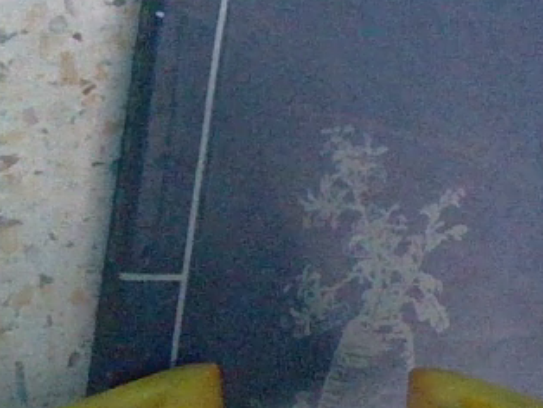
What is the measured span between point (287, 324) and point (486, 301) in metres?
0.03

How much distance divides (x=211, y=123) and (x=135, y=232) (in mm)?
17

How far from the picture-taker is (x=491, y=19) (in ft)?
0.33

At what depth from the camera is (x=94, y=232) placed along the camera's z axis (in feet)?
0.31

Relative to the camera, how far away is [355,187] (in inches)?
3.86

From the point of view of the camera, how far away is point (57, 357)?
0.09 metres

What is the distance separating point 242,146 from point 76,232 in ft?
0.08

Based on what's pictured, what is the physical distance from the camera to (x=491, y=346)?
107 millimetres

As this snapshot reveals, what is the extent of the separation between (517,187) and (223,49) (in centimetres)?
5.1

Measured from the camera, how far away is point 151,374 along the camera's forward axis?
0.09 m

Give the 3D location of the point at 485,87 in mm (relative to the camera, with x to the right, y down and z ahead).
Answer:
(33, -18, 101)

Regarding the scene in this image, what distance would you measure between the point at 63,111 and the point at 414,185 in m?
0.05

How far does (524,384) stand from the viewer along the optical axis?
109 mm

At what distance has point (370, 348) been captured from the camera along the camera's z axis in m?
0.10

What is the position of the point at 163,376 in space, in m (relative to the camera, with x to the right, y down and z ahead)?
(-0.013, 0.021, 0.087)

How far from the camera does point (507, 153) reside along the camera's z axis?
103 millimetres

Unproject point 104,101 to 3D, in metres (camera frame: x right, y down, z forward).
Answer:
(-0.022, -0.014, 0.091)
